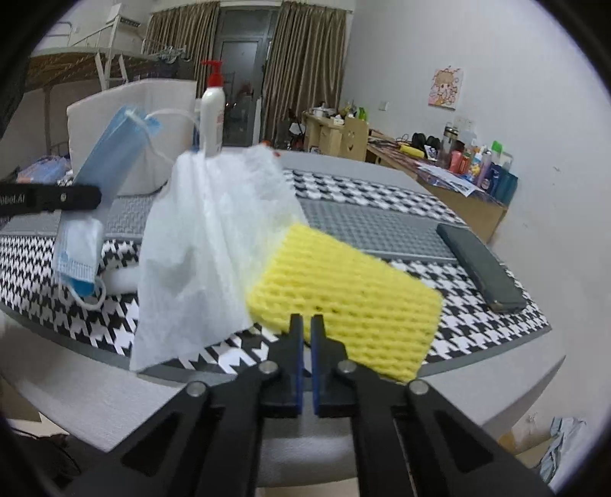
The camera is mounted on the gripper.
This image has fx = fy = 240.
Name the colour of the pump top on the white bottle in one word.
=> Red
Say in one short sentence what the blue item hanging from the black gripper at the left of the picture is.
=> It is a disposable face mask.
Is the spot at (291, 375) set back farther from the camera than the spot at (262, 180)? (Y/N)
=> N
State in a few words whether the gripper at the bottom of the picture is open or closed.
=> Almost fully closed
